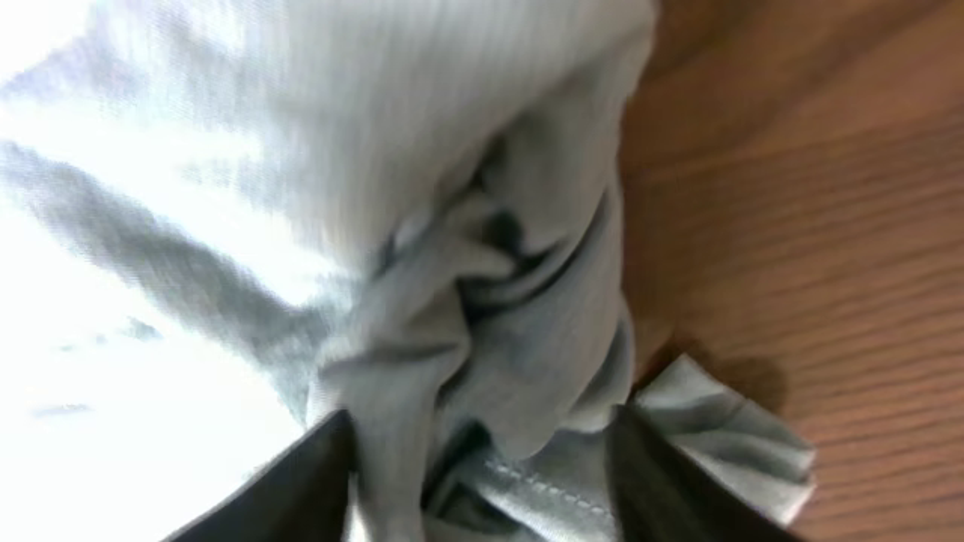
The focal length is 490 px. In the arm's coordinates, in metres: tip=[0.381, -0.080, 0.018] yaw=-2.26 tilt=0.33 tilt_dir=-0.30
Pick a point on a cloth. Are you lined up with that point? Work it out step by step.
Cloth: at (312, 208)
Spot straight below the gripper: (479, 436)
Offset right in the picture ≈ -0.035 m
Offset up in the picture ≈ 0.046 m
Picture right, in the arm's axes = (cos(yaw), sin(yaw)) = (cos(-2.26), sin(-2.26)) = (-0.636, -0.772)
Picture up, in the arm's axes = (-sin(yaw), cos(yaw)) = (0.772, -0.636)
Move = offset right × picture right + offset up × picture up = -0.035 × (-0.636, -0.772) + 0.046 × (0.772, -0.636) = (0.058, -0.002) m
Goal = tip + move = (0.381, -0.080) + (0.058, -0.002) = (0.439, -0.082) m
Length of the move = √(0.058² + (-0.002)²) = 0.058 m
Lined up (within 0.02 m)? 0.058 ≥ 0.02, so no
